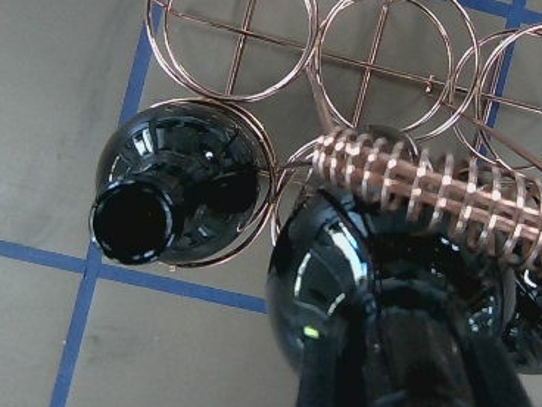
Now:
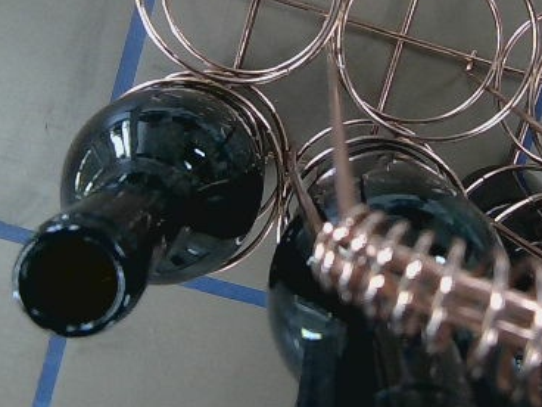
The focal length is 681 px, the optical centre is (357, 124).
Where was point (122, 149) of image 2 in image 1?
[145, 149]
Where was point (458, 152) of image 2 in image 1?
hidden
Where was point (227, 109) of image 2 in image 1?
[229, 119]
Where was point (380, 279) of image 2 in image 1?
[356, 169]
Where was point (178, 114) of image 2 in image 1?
[190, 120]
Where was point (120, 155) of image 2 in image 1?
[143, 153]
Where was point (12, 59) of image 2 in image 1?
[29, 98]
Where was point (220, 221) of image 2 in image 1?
[227, 205]
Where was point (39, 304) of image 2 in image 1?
[108, 240]
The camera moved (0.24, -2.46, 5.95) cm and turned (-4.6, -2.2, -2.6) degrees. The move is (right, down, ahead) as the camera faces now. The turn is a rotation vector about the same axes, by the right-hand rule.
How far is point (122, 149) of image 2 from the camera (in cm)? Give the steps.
In image 1: (145, 149)
Lens distortion: small
Without the rotation = (145, 149) rotated by (4.6, 2.2, 2.6) degrees = (174, 85)
Disparity in y = 85 − 149 = -64 px
Pixels from centre = 85 − 124 = -39 px
Depth = (focal length × move down − pixels from centre × move ahead) / disparity = (681 × (-2.46) − (-39) × 5.95) / (-64) = (-1675.26 − (-232.05)) / (-64) = -1443.21 / (-64) = 22.6 cm
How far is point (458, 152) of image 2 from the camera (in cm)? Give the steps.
In image 1: hidden, so can't triangulate
Depth ≈ 40.9 cm
